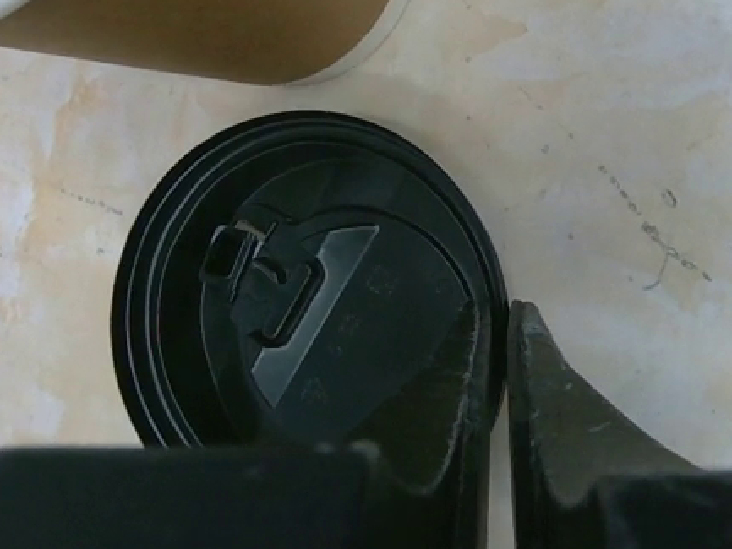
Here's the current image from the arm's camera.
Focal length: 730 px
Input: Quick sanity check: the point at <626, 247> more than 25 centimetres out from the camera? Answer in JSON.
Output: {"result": false}
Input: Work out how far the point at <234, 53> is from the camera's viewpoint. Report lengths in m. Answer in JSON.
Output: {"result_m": 0.141}
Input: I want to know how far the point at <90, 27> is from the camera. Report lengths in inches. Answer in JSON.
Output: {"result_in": 4.3}
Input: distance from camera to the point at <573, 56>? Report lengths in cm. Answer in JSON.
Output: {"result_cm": 14.8}
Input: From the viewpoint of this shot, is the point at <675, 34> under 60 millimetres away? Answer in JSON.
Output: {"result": false}
